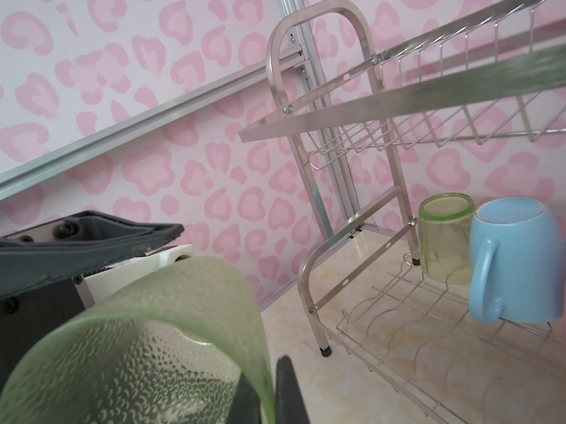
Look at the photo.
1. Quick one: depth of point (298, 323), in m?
0.493
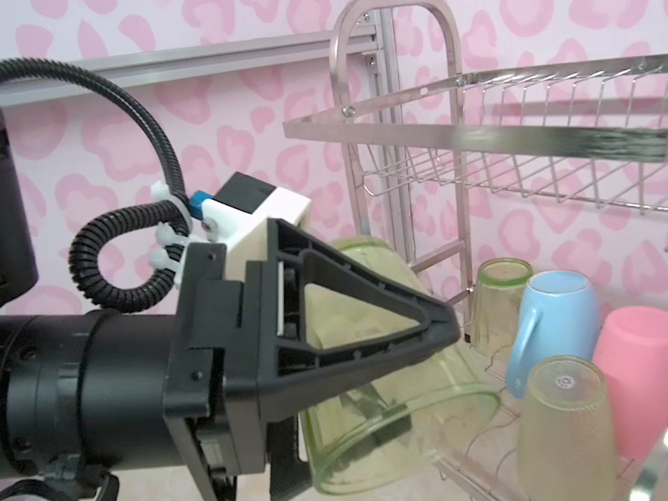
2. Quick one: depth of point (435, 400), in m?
0.162
